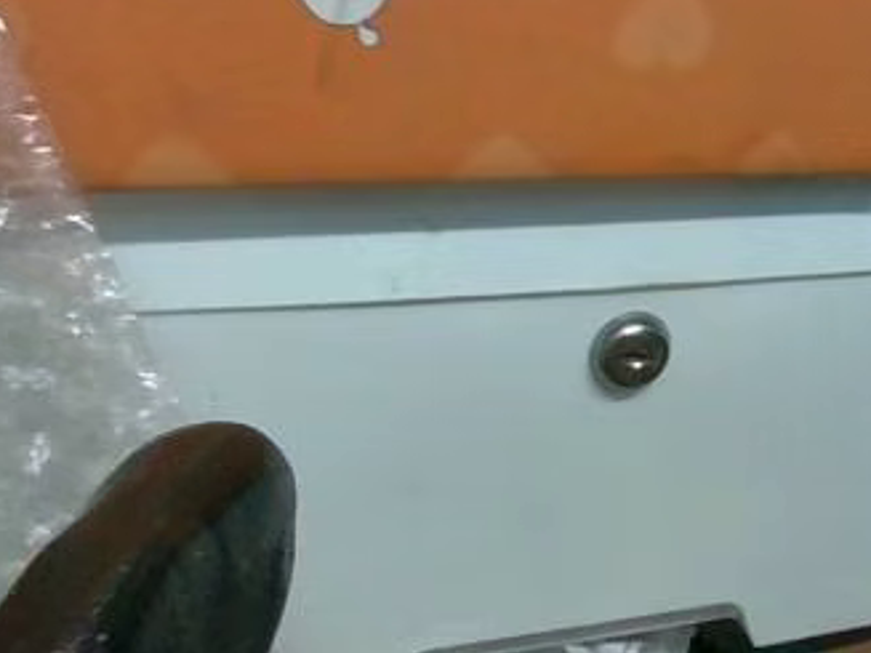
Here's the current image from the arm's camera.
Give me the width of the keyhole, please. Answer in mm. I'd estimate 23 millimetres.
